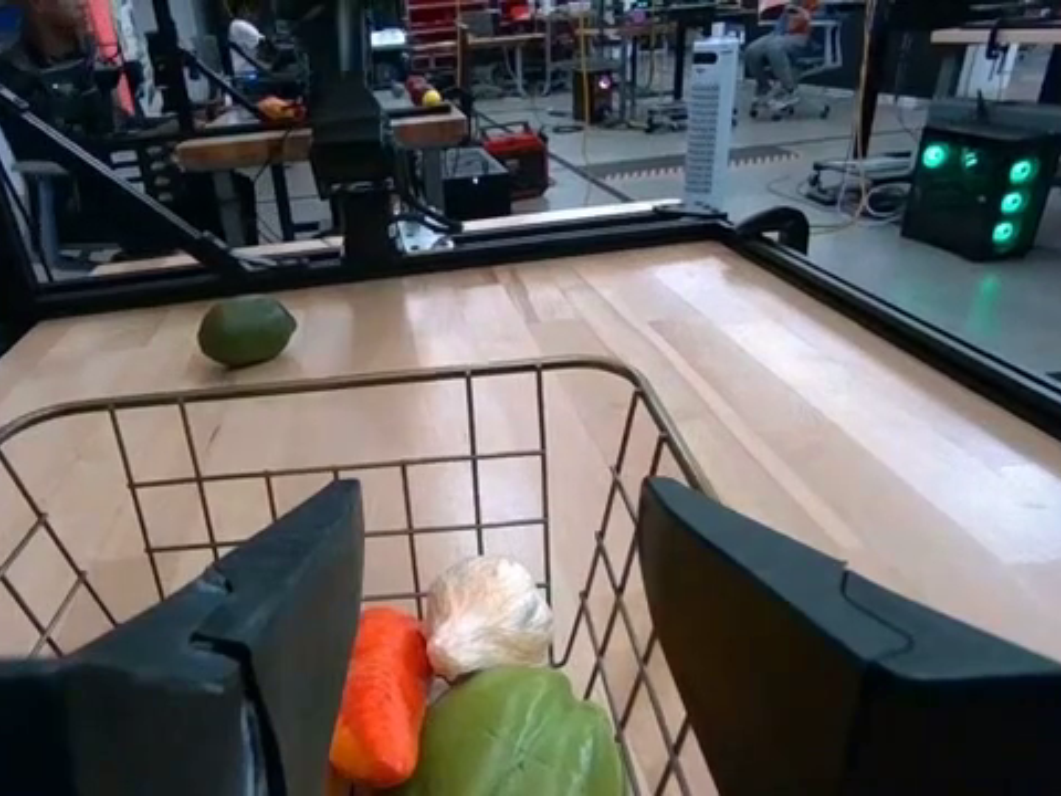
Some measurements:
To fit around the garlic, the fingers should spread 4.1 cm.
